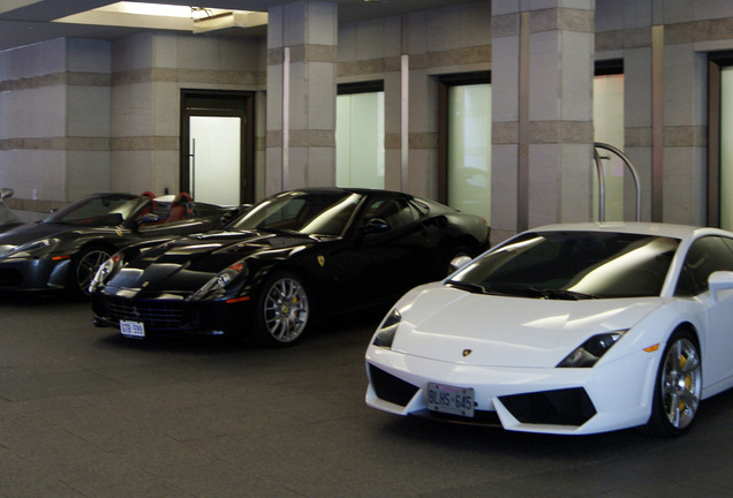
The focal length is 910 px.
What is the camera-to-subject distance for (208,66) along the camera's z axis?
1998 centimetres

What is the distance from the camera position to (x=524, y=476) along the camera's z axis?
15.3ft

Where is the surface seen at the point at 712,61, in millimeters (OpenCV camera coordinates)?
(5244, -2836, 13727)

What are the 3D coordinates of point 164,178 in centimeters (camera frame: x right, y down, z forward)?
(-443, -155, 1986)

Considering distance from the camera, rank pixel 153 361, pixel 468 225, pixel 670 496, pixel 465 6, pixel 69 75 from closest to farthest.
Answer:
pixel 670 496 → pixel 153 361 → pixel 468 225 → pixel 465 6 → pixel 69 75

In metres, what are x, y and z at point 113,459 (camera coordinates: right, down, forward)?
(-1.38, 1.15, 4.94)

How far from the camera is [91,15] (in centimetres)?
1808

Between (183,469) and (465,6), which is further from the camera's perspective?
(465,6)

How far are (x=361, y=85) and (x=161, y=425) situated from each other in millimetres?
13709

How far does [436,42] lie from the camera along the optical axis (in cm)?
1688

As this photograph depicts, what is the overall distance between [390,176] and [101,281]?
1010cm

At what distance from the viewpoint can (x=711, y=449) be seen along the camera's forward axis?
512cm

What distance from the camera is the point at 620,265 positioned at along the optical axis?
586 centimetres

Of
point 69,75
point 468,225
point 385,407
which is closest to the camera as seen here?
point 385,407

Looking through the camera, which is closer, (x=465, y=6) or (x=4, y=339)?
(x=4, y=339)

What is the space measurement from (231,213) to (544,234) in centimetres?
503

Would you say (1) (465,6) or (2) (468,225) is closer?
(2) (468,225)

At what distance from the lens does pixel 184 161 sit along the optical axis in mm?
20250

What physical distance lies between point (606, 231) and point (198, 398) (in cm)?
308

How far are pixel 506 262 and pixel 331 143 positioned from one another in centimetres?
832

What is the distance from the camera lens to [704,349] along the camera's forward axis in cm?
560

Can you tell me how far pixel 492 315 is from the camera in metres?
5.41

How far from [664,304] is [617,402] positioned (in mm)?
801
